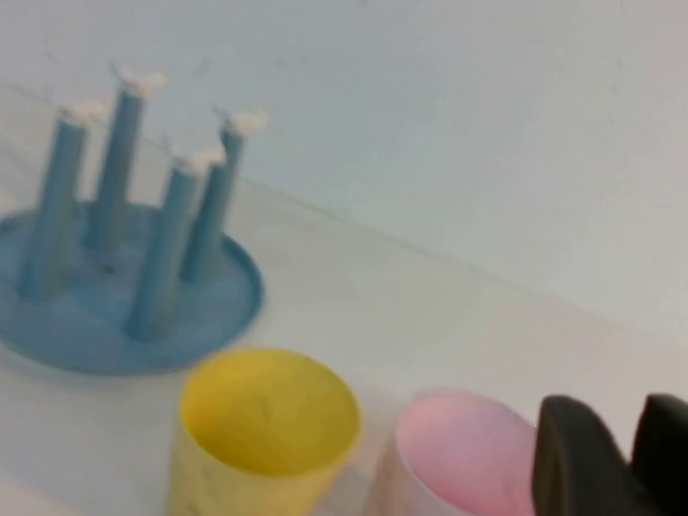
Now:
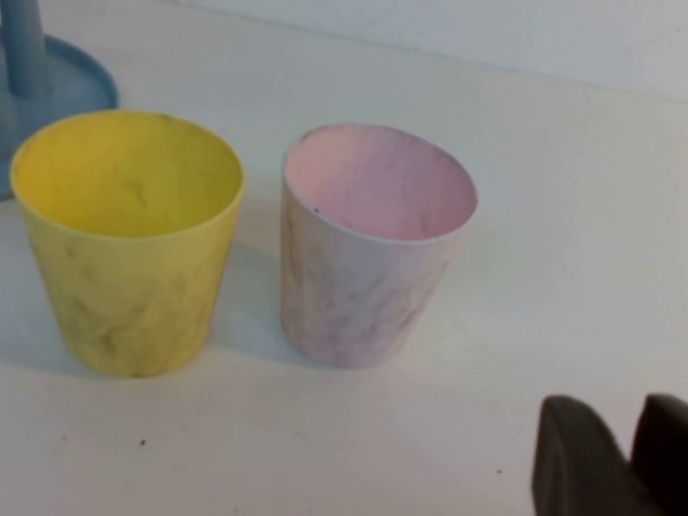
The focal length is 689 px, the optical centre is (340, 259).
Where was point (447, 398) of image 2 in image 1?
out of view
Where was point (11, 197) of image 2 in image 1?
[160, 375]
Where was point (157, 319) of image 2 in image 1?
out of view
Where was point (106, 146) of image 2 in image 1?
[254, 373]
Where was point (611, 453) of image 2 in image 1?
on the gripper
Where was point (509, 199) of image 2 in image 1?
hidden
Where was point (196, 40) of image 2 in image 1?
[338, 250]
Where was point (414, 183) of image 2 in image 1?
[507, 459]
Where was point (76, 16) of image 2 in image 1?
[246, 212]
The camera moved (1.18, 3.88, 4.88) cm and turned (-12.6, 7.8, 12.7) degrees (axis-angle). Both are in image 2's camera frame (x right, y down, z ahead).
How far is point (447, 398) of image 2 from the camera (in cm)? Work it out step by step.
Same point in image 1: out of view, so can't triangulate
Estimated depth ≈ 30.0 cm
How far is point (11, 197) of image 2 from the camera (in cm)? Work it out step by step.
Same point in image 1: (160, 375)
Lens distortion: small
With the camera's turn undone = (160, 375) rotated by (12.6, -7.8, -12.7) degrees = (75, 273)
Parallax in y = 273 − 197 = 76 px
Pixels from centre = 273 − 259 = 14 px
Depth = (focal length × move down − pixels from centre × move ahead) / parallax = (689 × 3.88 − 14 × 4.88) / 76 = (2673.32 − 68.32) / 76 = 2605 / 76 = 34.3 cm
